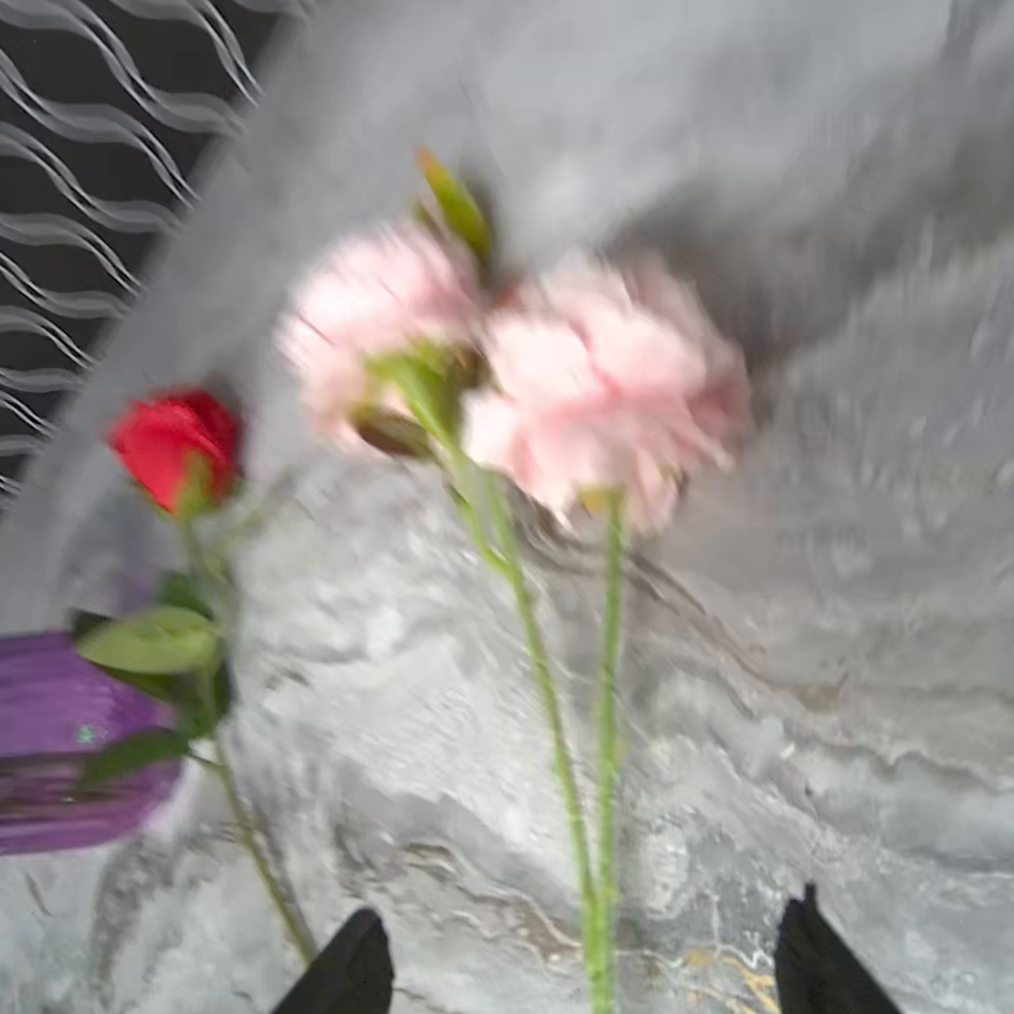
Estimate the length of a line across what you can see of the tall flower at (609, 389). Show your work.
Real size ≈ 6.7 cm
Edges: (511, 477), (701, 308)
Size in pixels = √((701 - 511)² + (477 - 308)²) = 254 px
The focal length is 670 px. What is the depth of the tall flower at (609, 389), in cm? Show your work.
Distance from the camera = focal length · real size / size in pixels = 670 · 6.7 / 254 = 17.7 cm
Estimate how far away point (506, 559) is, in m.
0.235
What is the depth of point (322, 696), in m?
0.292
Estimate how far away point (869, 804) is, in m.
0.164
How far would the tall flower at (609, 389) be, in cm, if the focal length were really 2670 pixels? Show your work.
Distance from the camera = focal length · real size / size in pixels = 2670 · 6.7 / 254 = 70.4 cm
